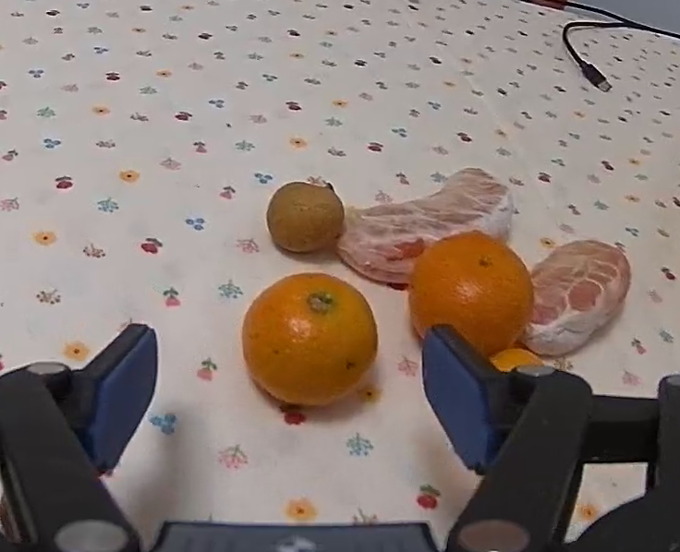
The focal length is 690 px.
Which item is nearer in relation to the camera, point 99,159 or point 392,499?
point 392,499

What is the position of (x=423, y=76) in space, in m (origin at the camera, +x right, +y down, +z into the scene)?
(0.048, -0.112, 0.377)

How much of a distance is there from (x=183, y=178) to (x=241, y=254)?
45mm

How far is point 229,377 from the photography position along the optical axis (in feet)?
0.656

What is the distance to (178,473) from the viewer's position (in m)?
0.173

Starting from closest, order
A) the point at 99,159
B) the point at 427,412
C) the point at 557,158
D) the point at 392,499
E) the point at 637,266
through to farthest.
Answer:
the point at 392,499 < the point at 427,412 < the point at 99,159 < the point at 637,266 < the point at 557,158

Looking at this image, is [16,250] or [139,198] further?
[139,198]

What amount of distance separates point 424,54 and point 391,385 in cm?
25.6

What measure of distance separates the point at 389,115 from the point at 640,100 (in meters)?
0.223

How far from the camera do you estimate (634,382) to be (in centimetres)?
23.8

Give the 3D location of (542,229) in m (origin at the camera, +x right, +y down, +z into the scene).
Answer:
(0.089, -0.019, 0.294)

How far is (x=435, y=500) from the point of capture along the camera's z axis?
0.609 feet

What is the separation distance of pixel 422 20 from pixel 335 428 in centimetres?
33.5

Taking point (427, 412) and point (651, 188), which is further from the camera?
point (651, 188)

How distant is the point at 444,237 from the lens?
0.790 feet

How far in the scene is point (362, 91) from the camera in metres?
0.345

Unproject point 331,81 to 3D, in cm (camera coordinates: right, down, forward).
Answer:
(-0.4, -10.0, 34.7)

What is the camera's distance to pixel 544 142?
1.159 feet

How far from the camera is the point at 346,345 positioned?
18.4 cm

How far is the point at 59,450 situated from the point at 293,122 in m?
0.249

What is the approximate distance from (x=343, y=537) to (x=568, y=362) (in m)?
0.191

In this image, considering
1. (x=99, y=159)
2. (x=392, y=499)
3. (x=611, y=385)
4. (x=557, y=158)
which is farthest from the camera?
(x=557, y=158)

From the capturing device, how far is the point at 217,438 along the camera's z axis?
0.603 ft
